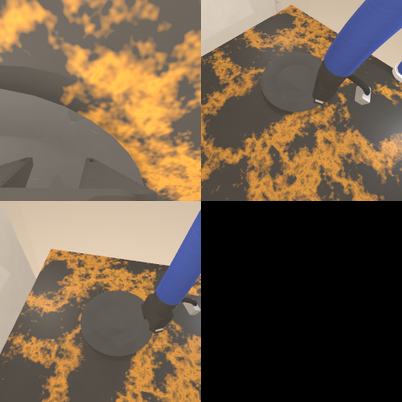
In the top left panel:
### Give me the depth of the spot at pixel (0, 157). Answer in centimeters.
18cm

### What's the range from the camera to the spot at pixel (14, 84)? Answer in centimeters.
14cm

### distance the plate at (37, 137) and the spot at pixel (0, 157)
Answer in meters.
0.05m

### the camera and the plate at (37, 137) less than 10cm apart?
No

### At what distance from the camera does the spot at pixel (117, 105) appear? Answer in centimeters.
15cm

